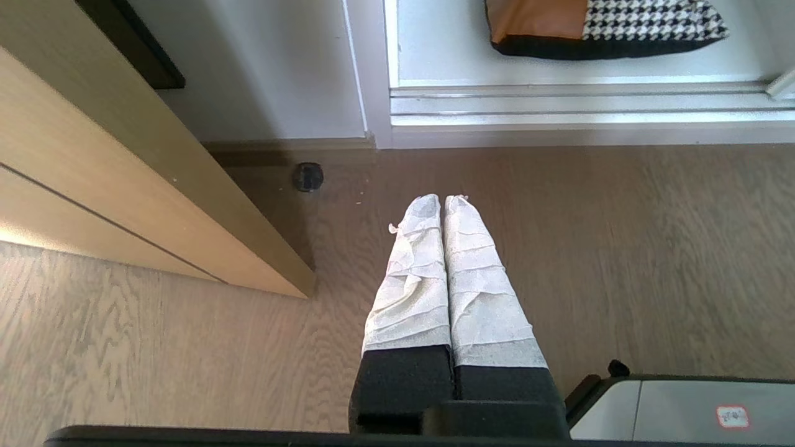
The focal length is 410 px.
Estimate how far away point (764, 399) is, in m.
0.429
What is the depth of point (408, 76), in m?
0.811
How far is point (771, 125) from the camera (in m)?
0.788
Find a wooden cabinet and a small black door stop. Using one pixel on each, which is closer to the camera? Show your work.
Wooden cabinet: at (112, 186), depth ≈ 31.5 cm
Small black door stop: at (308, 176), depth ≈ 80.8 cm
Comparison: 31.5 < 80.8
Answer: wooden cabinet
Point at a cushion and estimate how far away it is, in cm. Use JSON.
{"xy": [605, 27], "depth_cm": 72.2}
